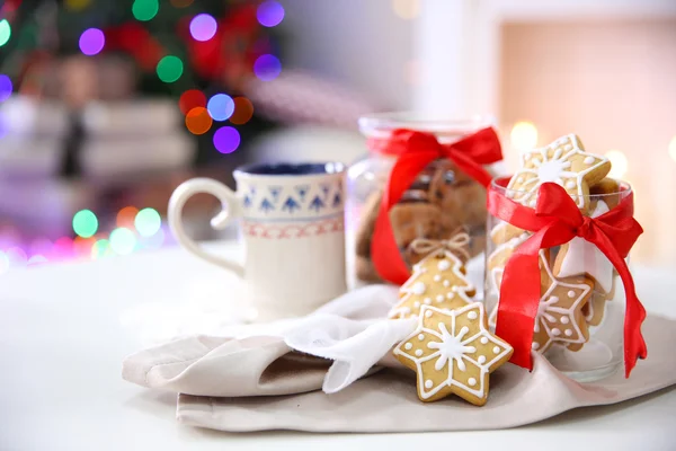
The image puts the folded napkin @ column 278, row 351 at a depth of sixty-eight centimetres.
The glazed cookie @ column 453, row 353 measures seven centimetres across.
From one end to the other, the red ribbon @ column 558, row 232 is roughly thirteen centimetres.
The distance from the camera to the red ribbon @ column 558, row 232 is sixty-seven centimetres.
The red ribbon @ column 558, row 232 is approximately nine centimetres in width.
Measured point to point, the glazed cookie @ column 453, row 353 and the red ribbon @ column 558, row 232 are ten centimetres apart.
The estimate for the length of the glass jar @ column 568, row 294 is fourteen centimetres.
